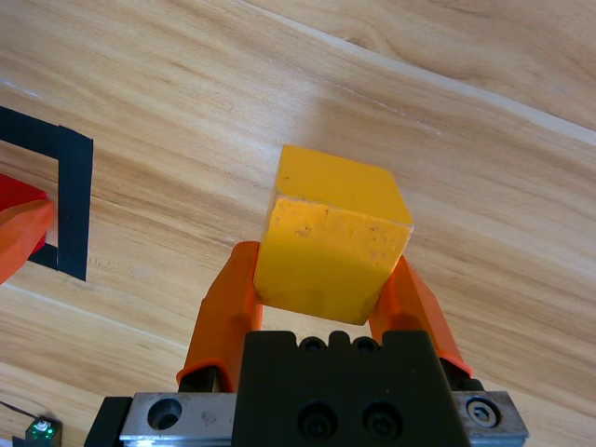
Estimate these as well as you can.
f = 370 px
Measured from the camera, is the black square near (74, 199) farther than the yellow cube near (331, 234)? Yes.
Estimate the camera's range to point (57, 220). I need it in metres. 0.224
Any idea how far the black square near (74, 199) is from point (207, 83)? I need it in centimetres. 11.2
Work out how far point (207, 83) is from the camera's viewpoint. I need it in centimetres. 17.4
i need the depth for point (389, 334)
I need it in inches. 3.3
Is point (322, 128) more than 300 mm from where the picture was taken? No.
